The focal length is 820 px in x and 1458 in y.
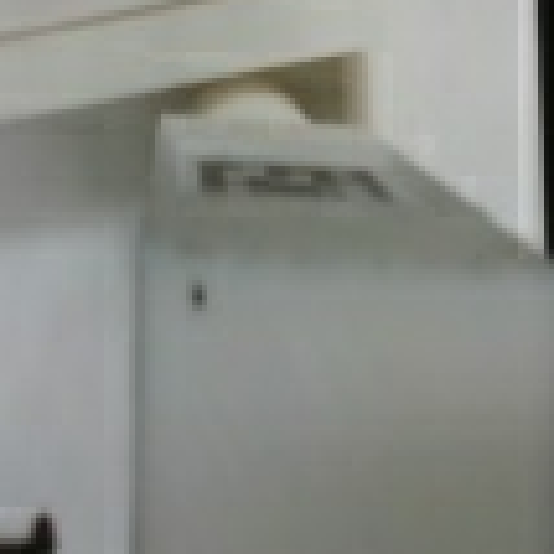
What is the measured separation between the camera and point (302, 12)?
127mm

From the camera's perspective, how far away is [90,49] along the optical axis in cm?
12.4

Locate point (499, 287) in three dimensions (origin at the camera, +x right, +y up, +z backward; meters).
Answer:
(0.017, 0.000, -0.063)

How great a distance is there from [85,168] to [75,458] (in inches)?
1.26

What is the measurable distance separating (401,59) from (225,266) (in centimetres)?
7.7

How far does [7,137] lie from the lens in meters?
0.148

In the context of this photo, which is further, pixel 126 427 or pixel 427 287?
pixel 126 427

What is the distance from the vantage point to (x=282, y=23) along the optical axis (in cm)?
12.7

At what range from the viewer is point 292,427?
2.45 inches

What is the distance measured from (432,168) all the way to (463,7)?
15 mm

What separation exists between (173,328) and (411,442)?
0.062ft

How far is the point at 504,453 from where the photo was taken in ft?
0.214

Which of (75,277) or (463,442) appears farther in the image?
(75,277)

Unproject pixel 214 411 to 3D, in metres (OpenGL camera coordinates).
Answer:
(-0.005, -0.006, -0.061)

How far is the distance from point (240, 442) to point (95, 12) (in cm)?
7.3

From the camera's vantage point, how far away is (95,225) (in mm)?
153

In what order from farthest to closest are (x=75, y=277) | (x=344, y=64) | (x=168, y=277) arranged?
(x=75, y=277), (x=344, y=64), (x=168, y=277)

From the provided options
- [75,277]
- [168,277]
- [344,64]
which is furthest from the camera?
[75,277]

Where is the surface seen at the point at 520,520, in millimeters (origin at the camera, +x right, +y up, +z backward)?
(19, -11, -66)

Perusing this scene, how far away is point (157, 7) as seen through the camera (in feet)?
0.408

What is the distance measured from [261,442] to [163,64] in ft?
0.230

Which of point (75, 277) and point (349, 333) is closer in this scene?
point (349, 333)

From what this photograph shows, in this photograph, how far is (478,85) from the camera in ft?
0.436
